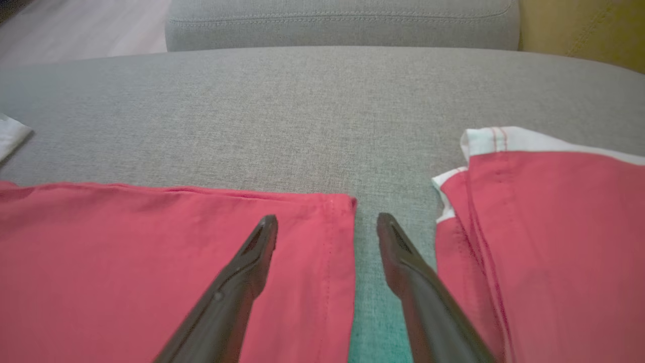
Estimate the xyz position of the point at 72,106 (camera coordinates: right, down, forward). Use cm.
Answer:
(-22.6, -8.6, 21.3)

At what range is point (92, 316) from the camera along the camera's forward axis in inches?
4.59

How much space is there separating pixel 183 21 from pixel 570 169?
0.487 meters

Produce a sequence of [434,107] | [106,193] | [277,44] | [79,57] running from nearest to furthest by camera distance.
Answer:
[106,193] < [434,107] < [277,44] < [79,57]

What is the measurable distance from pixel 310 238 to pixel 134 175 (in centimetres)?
12.8

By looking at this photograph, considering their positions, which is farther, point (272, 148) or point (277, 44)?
point (277, 44)

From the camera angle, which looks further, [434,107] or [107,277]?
[434,107]

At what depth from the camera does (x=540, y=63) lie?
21.3 cm

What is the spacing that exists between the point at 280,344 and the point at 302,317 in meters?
0.014

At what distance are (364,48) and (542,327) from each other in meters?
0.254

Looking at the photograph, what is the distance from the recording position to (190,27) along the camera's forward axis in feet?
1.193

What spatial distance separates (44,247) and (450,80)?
296mm

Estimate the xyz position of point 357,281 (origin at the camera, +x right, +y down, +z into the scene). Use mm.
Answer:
(17, 39, 122)

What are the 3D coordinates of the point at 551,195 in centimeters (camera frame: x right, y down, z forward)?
(9.7, -0.3, 10.3)

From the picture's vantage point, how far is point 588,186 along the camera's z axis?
10.1 centimetres

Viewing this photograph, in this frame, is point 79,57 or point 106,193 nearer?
point 106,193

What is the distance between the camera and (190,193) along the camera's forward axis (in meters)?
0.145

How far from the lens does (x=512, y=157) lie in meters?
0.117

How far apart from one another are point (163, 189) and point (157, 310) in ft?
0.228

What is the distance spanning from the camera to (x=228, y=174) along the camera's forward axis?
15.6cm

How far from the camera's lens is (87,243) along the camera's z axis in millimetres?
136

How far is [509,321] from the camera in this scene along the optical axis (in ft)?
0.270

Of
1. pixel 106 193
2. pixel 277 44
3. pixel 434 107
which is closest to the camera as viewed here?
pixel 106 193
